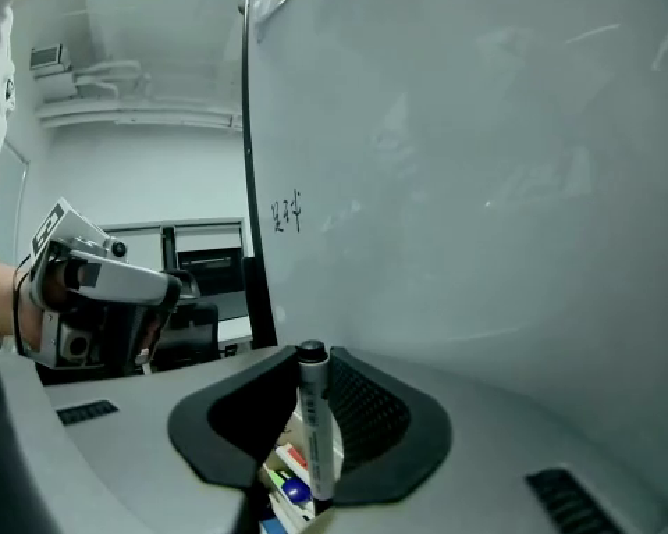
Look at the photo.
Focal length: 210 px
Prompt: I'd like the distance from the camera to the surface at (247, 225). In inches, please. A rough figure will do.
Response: Around 86 in

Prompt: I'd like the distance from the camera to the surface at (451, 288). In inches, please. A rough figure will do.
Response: Around 3 in

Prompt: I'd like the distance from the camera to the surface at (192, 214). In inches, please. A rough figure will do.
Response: Around 74 in

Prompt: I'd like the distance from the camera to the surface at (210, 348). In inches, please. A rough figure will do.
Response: Around 45 in

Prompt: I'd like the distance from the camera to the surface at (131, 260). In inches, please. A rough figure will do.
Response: Around 61 in

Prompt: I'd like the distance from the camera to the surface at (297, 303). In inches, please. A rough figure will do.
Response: Around 6 in

